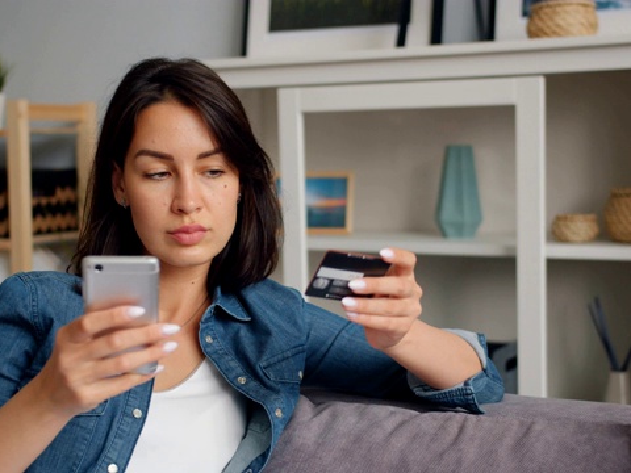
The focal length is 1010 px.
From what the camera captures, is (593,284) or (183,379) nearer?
(183,379)

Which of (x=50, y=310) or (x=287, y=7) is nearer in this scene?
(x=50, y=310)

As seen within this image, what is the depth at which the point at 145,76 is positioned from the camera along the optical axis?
45.5 inches

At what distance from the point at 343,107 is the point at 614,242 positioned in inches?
26.9

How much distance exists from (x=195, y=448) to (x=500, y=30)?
5.10ft

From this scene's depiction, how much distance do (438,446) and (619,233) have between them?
135 cm

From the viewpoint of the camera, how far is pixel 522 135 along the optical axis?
7.06ft

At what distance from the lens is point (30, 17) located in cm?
326

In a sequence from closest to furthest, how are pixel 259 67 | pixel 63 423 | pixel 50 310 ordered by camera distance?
pixel 63 423 < pixel 50 310 < pixel 259 67

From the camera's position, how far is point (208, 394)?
1156 mm

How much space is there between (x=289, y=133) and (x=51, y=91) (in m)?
1.19

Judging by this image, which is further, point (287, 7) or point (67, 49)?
point (67, 49)

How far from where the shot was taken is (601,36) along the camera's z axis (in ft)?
6.68

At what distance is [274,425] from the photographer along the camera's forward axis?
1119 millimetres

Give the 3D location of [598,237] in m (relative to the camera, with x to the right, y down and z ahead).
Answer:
(0.68, 0.00, 2.45)

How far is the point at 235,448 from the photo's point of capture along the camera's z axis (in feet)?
3.79

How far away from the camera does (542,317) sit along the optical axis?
2161 millimetres

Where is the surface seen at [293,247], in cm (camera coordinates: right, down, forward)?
(-5, 3, 240)

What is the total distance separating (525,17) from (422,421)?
4.91 ft

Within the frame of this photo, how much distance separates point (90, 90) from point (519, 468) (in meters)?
2.46

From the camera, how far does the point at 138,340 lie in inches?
30.9

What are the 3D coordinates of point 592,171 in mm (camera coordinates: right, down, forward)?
(684, -161, 2513)

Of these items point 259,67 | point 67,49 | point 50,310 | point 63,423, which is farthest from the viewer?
point 67,49
